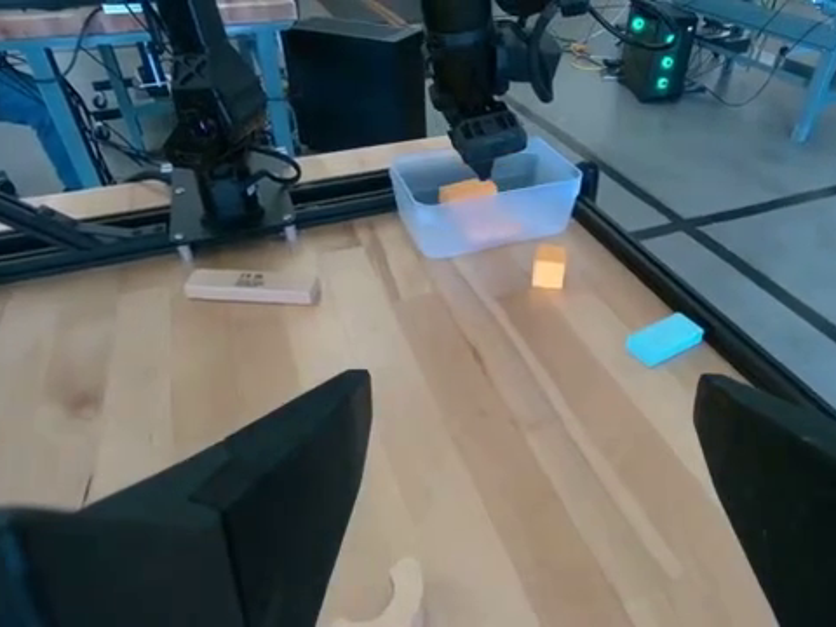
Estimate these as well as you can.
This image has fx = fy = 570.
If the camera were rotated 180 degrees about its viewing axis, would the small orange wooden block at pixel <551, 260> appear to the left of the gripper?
Yes.
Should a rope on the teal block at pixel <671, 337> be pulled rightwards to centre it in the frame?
No.
